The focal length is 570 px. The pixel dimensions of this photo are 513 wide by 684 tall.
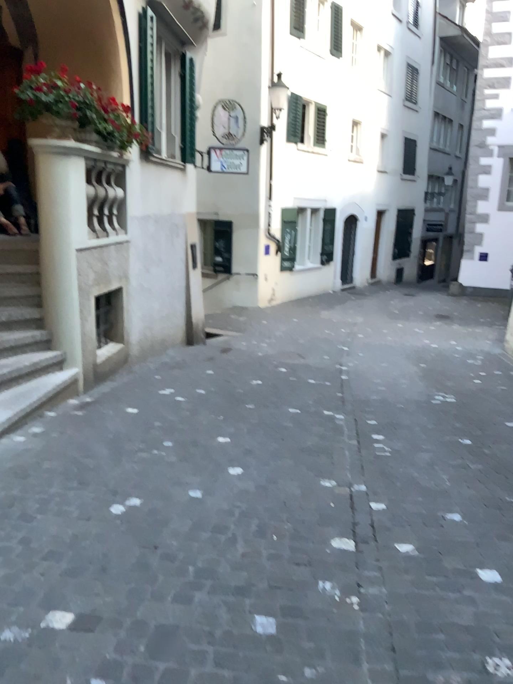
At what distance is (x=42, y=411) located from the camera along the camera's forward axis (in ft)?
15.3

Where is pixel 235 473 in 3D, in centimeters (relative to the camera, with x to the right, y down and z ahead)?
(-13, 88, 365)

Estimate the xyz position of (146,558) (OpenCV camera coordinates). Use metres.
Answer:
(-0.48, 0.98, 2.51)

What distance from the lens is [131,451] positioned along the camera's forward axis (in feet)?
12.7

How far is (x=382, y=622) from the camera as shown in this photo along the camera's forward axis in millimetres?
2172

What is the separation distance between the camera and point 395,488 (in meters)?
3.56

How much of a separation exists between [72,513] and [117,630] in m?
1.00

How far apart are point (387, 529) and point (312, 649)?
1110 millimetres

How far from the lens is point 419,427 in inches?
193

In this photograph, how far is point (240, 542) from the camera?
9.00ft

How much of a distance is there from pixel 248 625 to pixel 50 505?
1.37m

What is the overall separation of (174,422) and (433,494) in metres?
2.11

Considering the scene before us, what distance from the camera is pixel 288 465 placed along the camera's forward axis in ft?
12.8

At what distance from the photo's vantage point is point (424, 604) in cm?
230

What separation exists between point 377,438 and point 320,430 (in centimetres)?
47

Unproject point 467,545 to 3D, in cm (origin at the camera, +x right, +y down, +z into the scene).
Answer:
(105, 104, 283)

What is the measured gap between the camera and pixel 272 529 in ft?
9.56
